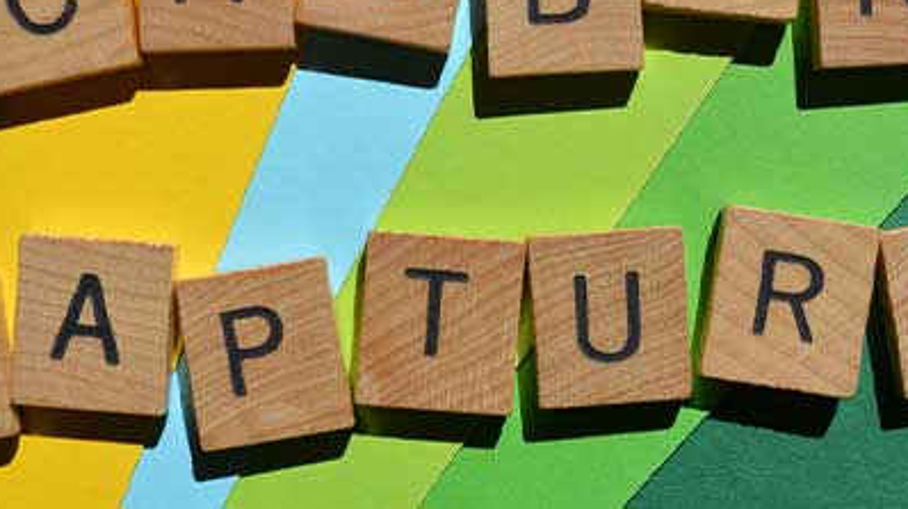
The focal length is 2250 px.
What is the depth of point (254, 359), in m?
0.26
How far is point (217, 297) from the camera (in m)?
0.26
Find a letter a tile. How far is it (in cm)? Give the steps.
Pixel: (94, 325)
Endpoints: (87, 240), (99, 411)
Size in the image = sqrt((99 - 87)^2 + (411 - 240)^2) = 171 px
Actual size: about 2.0 cm
Depth = focal length * actual size / size in the image = 2250 * 2.0 / 171 = 26.3 cm
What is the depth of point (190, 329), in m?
0.26
